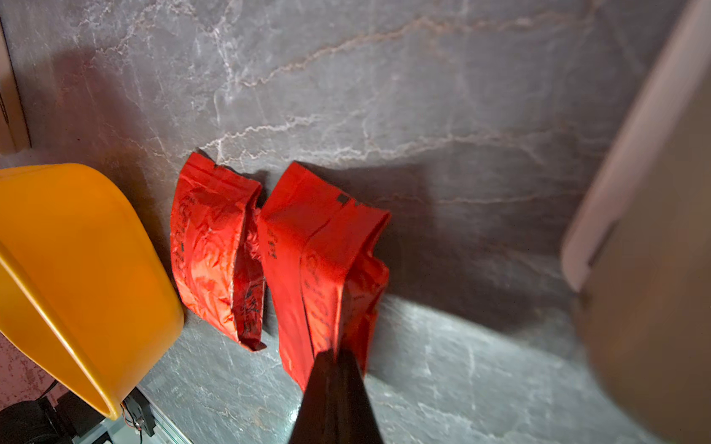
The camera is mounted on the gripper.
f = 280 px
Query: Estimate the real-world distance between the outer tea bag near column 319, row 265 and pixel column 207, row 218.
A: 0.119 m
B: 0.072 m
C: 0.044 m
Result: B
Query: Which lies at the greater depth: pixel column 147, row 85 or the outer tea bag near column 319, row 265?
A: pixel column 147, row 85
B: the outer tea bag near column 319, row 265
Result: A
Query: Compute the depth of pixel column 422, row 39 in camera coordinates.
A: 0.224 m
B: 0.382 m
C: 0.077 m
D: 0.131 m
Result: C
Query: What's the z-distance of pixel column 632, row 107 from the camera?
A: 0.091 m
B: 0.063 m
Result: B
Query: how far away is pixel column 397, row 228 from the camera in this shot
A: 0.069 m
B: 0.100 m
Result: B
Query: How far do you reckon pixel column 397, row 228 is from pixel column 561, row 124?
A: 0.081 m
B: 0.051 m
C: 0.033 m
Result: B
Query: Can you tell how far pixel column 207, row 218 is from the camera?
A: 0.191 m
B: 0.128 m
Result: B
Query: distance from camera to pixel column 561, row 124?
A: 0.070 m
B: 0.040 m
Result: A
